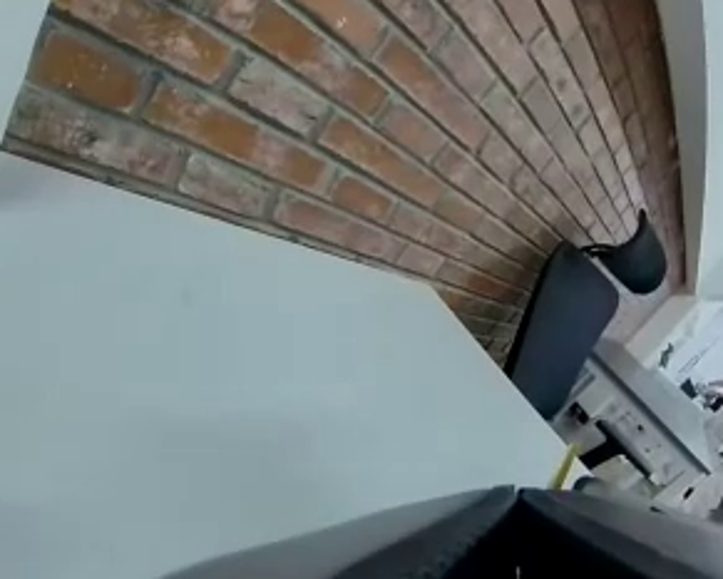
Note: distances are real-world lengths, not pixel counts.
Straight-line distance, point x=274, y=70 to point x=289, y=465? approximately 15.5 inches
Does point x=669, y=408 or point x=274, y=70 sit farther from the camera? point x=669, y=408
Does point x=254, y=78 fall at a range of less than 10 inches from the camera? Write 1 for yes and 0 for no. 0
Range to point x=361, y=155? approximately 20.7 inches
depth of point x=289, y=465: approximately 11.1 inches
